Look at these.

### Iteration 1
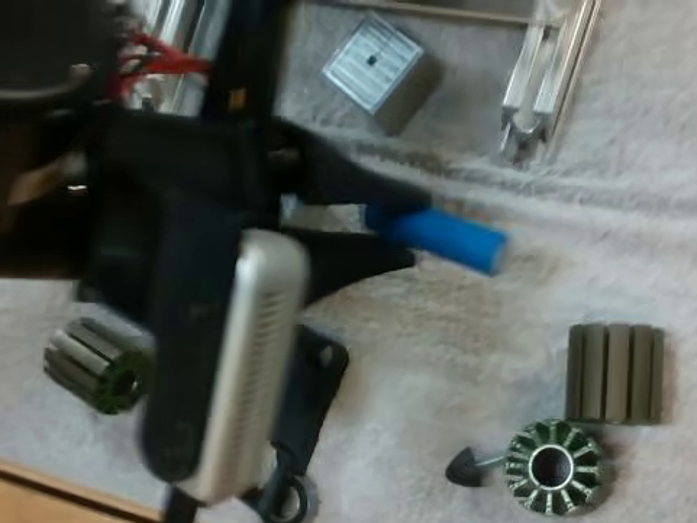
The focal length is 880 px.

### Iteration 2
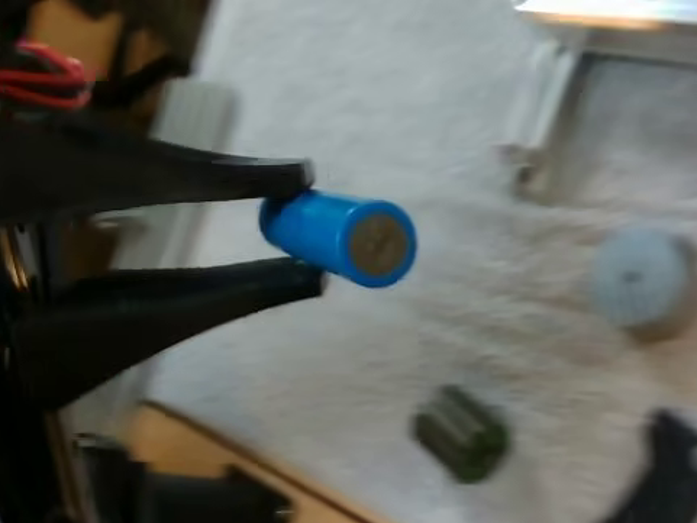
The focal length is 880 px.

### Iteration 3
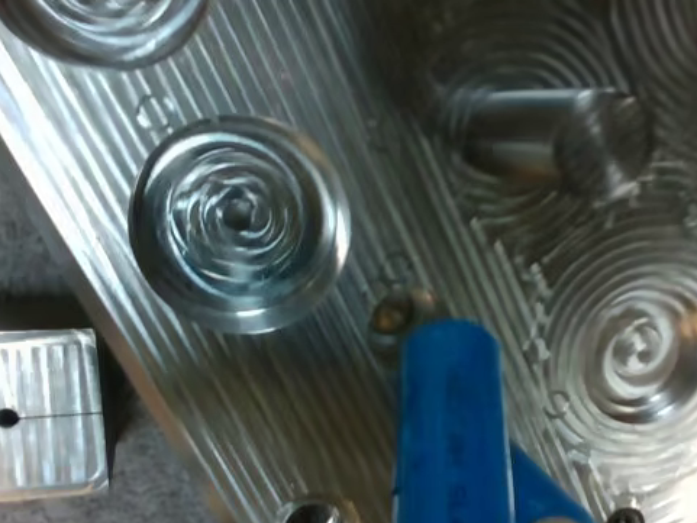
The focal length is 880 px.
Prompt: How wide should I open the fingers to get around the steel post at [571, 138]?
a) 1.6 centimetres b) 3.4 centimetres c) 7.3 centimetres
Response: a) 1.6 centimetres

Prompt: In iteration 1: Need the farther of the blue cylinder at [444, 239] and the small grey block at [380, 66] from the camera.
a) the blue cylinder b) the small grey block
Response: b) the small grey block

